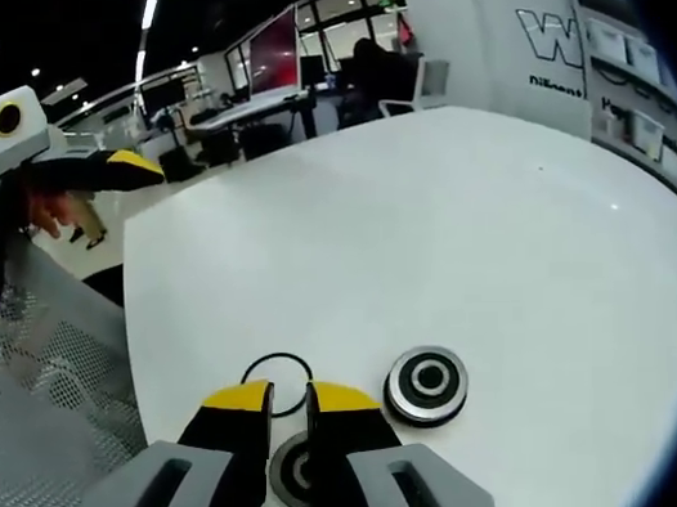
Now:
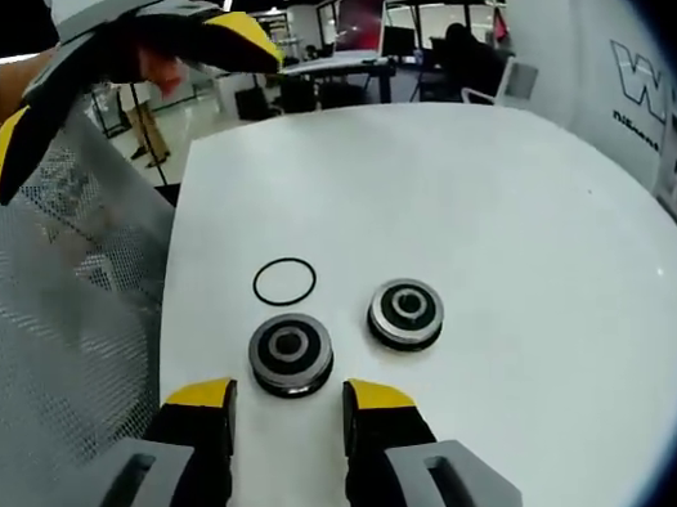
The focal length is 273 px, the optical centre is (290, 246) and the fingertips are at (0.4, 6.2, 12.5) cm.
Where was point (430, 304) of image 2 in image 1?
[453, 372]
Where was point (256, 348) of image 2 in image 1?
[278, 469]
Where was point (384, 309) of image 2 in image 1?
[403, 387]
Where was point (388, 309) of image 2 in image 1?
[407, 387]
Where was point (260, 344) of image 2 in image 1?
[282, 465]
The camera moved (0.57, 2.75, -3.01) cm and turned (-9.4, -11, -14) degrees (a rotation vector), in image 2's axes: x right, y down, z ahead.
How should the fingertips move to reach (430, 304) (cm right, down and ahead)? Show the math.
In image 1: (453, 372)
Lens distortion: too large to triangulate
Depth ≈ 13.3 cm
Right of the camera ≈ 7.7 cm
Down from the camera ≈ 3.2 cm
Offset = (right, down, depth) - fingertips = (7.7, 3.2, 13.3) - (0.4, 6.2, 12.5) = (7.3, -3.0, 0.8) cm
Would the fingertips close on that exact spot? no
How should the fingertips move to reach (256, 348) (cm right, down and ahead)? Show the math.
In image 1: (278, 469)
Lens distortion: too large to triangulate
Depth ≈ 13.1 cm
Right of the camera ≈ -1.7 cm
Down from the camera ≈ 5.2 cm
Offset = (right, down, depth) - fingertips = (-1.7, 5.2, 13.1) - (0.4, 6.2, 12.5) = (-2.1, -1.0, 0.6) cm
Would the fingertips close on that exact spot? maybe
